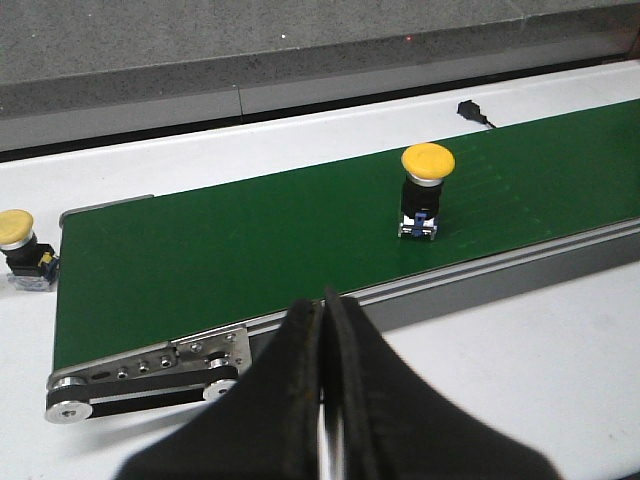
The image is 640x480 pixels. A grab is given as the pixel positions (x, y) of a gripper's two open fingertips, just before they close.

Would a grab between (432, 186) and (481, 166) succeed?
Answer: No

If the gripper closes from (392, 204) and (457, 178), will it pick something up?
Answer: Yes

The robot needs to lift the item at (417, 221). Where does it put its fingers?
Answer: [[384, 181], [462, 195]]

